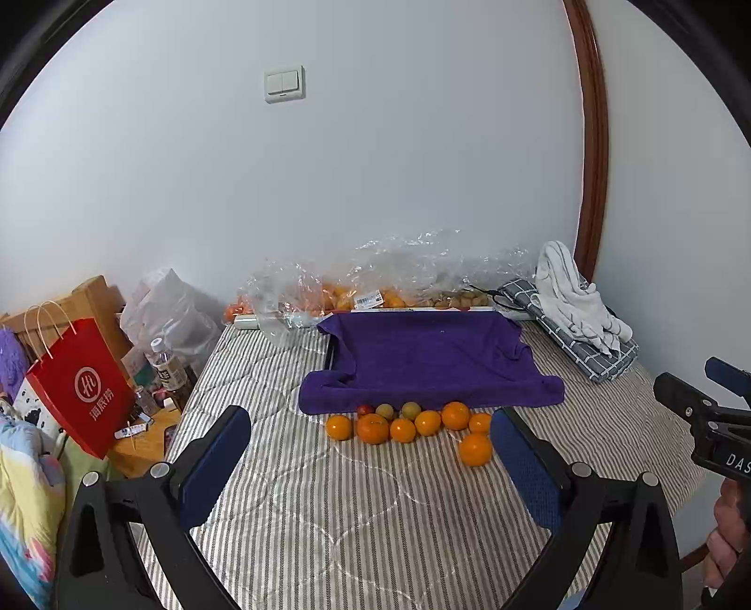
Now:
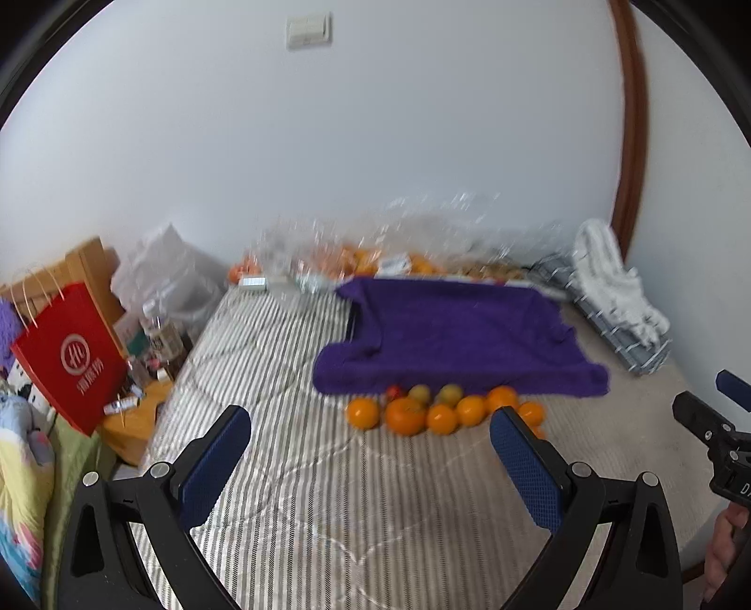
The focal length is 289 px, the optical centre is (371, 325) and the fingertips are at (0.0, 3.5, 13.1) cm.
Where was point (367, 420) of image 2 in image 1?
[341, 432]
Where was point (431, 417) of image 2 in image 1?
[394, 429]
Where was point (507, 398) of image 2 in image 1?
[458, 412]
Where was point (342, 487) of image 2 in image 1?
[322, 485]
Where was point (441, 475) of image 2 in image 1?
[402, 474]
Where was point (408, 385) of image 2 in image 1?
[376, 403]
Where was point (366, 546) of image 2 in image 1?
[342, 530]
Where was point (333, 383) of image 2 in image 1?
[315, 404]
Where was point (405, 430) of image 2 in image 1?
[372, 440]
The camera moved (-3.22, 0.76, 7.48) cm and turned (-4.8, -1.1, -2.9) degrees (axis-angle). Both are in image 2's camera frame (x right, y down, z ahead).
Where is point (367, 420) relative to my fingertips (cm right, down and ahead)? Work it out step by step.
Match in image 1: (341, 432)
Lens distortion: too large to triangulate
Depth by eye: about 27.7 cm
Right of the camera: about -0.4 cm
Down from the camera: about 9.4 cm
Offset = (right, down, depth) - fingertips = (-0.4, 9.4, 27.7) - (0.0, 3.5, 13.1) = (-0.4, 5.9, 14.6) cm
Is that point where the fingertips would close? no
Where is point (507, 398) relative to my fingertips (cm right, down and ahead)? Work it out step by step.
Match in image 1: (458, 412)
Lens distortion: too large to triangulate
Depth by eye: about 28.2 cm
Right of the camera: about 14.8 cm
Down from the camera: about 7.9 cm
Offset = (right, down, depth) - fingertips = (14.8, 7.9, 28.2) - (0.0, 3.5, 13.1) = (14.8, 4.4, 15.1) cm
Is that point where the fingertips would close? no
